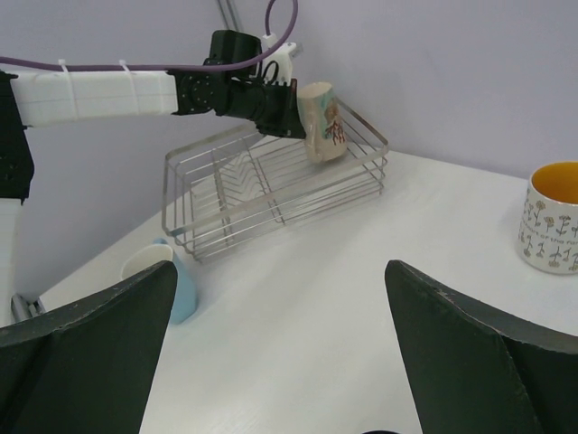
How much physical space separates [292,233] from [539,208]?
374 mm

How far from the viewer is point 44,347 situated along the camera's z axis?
6.8 centimetres

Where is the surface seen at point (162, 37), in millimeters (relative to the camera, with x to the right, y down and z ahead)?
(-279, -401, 771)

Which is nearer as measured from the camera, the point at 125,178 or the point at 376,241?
the point at 376,241

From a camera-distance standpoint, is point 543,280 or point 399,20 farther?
point 399,20

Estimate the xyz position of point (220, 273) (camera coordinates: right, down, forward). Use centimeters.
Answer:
(-11.8, 9.3, 61.6)

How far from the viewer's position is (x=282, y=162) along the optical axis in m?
0.856

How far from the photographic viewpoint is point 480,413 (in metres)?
0.078

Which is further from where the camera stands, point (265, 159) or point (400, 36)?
point (265, 159)

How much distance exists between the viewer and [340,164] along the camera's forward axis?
77.8 centimetres

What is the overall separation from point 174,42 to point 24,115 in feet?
1.687

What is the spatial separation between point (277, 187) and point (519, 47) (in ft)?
1.579

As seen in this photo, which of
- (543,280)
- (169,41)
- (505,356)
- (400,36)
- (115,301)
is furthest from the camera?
(169,41)

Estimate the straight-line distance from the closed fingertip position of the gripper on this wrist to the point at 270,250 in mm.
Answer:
480

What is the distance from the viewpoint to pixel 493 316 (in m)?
0.089

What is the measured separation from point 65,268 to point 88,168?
0.229 m

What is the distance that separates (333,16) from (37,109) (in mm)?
537

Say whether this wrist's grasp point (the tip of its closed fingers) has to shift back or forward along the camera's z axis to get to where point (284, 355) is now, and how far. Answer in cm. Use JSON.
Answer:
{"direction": "forward", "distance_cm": 31.7}

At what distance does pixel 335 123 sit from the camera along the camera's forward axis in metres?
0.717

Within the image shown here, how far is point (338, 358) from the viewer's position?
0.443 meters

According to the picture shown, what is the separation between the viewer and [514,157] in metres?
0.593

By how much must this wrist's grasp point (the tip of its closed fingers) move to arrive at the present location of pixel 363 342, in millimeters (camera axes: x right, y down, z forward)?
(99, 136, 302)

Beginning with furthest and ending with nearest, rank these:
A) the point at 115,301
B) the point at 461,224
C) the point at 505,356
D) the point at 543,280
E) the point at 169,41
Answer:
1. the point at 169,41
2. the point at 461,224
3. the point at 543,280
4. the point at 115,301
5. the point at 505,356

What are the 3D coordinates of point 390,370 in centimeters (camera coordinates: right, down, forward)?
(12.0, 17.8, 41.6)

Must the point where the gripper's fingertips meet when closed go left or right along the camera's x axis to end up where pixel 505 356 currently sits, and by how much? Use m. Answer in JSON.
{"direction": "right", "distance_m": 0.047}

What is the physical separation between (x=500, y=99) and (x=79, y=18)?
2.502 feet

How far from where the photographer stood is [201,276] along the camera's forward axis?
625mm
